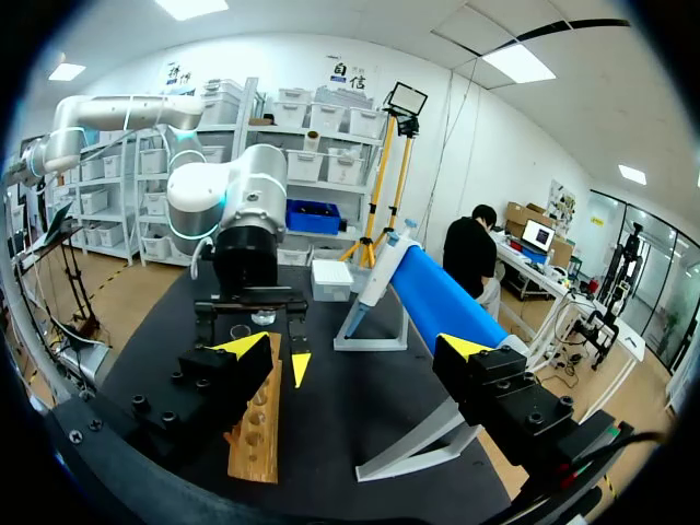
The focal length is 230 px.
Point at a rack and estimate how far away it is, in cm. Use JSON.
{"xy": [257, 430], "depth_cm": 19.3}
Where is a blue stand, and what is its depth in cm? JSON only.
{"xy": [438, 299], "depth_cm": 23.3}
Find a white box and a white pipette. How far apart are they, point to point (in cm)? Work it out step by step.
White box: at (330, 279), depth ~ 61.6 cm
White pipette: at (377, 272), depth ~ 33.7 cm
Gap in the image plane ~ 10.5 cm
Depth gap = 61.6 - 33.7 = 27.9 cm
Distance = sqrt(gap in the image plane**2 + depth gap**2) = sqrt(10.5**2 + 27.9**2) = 29.8 cm
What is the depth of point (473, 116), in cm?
220.7
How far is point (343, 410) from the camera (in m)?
0.32
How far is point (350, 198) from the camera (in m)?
2.40
